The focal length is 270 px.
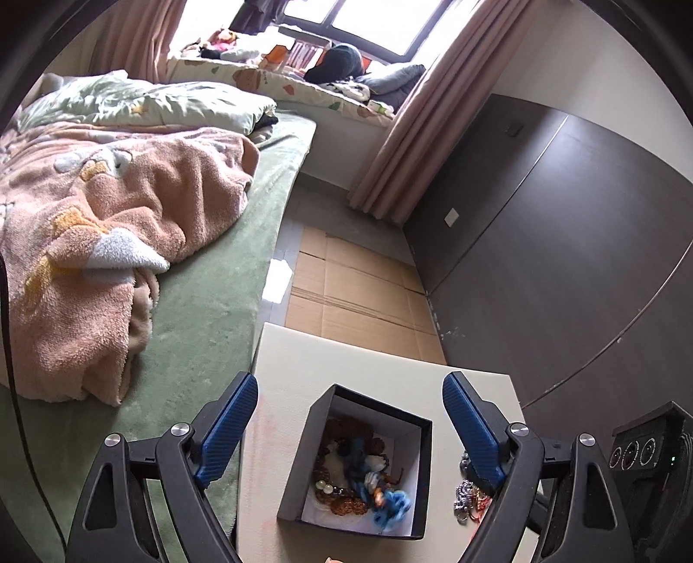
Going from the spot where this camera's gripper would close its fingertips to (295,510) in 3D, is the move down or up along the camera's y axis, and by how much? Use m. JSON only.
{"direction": "down", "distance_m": 0.099}

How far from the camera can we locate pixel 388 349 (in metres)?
0.969

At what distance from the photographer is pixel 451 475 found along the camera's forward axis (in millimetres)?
246

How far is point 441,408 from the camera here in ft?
1.020

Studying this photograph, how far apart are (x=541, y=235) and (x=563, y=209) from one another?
133 millimetres

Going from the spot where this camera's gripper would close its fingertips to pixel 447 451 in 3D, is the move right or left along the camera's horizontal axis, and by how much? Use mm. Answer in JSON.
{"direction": "right", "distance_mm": 119}

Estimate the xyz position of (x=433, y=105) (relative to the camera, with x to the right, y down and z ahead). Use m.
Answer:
(0.452, -1.044, 1.082)

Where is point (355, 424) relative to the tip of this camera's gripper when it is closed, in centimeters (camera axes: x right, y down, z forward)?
(0.6, 7.6, 9.1)

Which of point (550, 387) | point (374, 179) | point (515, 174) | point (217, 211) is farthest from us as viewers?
point (374, 179)

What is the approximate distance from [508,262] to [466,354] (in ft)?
1.292

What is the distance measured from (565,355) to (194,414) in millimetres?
848

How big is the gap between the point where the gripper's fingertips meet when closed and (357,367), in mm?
173

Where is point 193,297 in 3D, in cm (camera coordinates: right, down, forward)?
(-16.8, -0.4, 25.5)

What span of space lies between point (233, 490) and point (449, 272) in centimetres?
122.6

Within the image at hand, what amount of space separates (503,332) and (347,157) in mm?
1287

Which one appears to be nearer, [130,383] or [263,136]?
[130,383]

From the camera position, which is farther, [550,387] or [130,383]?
[550,387]

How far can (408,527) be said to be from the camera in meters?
0.153

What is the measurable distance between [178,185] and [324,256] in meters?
0.923

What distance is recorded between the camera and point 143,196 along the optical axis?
0.739ft

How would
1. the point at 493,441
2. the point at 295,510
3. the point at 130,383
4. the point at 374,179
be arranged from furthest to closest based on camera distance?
the point at 374,179
the point at 130,383
the point at 295,510
the point at 493,441

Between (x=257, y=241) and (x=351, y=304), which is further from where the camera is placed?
(x=351, y=304)

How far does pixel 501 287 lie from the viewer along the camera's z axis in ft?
2.903

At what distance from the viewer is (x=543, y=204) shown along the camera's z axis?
2.439 ft

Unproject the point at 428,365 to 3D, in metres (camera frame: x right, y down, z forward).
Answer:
(0.110, 0.089, 0.353)

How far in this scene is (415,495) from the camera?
173mm

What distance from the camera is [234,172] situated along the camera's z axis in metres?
0.382
